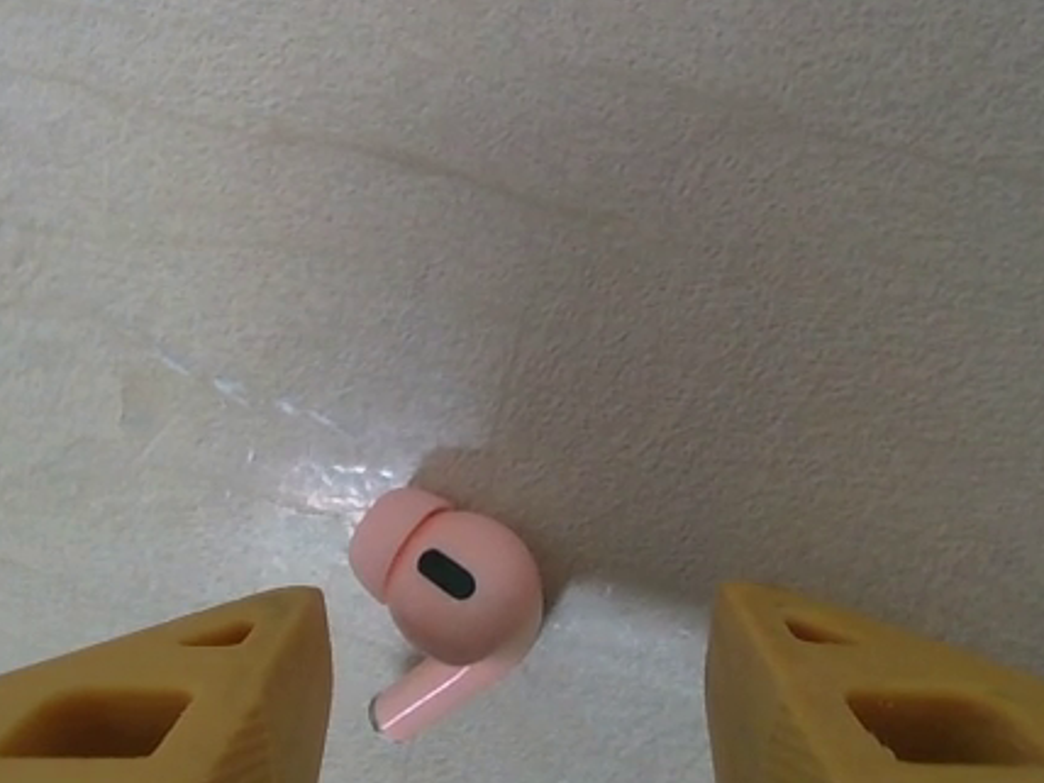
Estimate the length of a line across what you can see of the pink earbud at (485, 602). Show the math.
Real size ≈ 1.5 cm
Edge pixels: (394, 615), (541, 595)
Size in pixels = √((541 − 394)² + (615 − 595)²) = 148 px
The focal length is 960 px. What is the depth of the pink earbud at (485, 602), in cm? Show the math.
Distance = focal length × real size ÷ size in pixels = 960 × 1.5 ÷ 148 = 9.7 cm
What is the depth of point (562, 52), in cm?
9.2
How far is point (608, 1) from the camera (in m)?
0.090
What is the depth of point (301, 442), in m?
0.114
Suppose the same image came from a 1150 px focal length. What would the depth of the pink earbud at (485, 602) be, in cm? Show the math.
Distance = focal length × real size ÷ size in pixels = 1150 × 1.5 ÷ 148 = 11.7 cm
